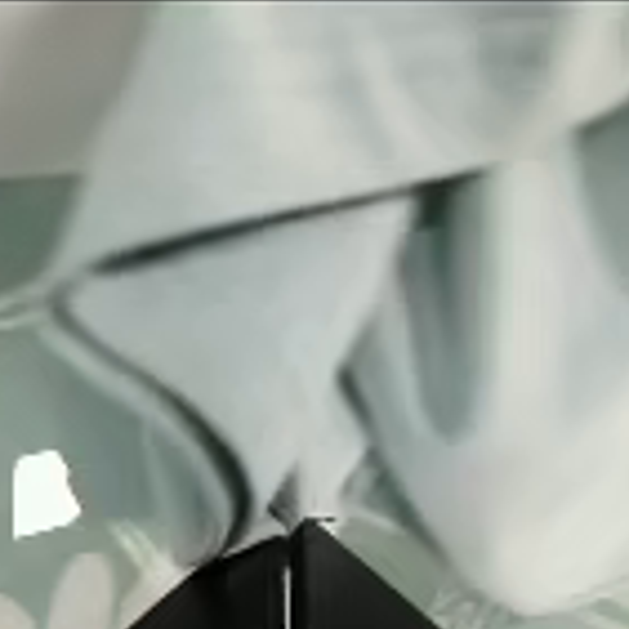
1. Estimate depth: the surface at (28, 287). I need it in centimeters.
16.9cm.
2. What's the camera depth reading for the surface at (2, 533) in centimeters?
18.3cm.
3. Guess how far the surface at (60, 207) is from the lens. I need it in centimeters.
16.7cm.
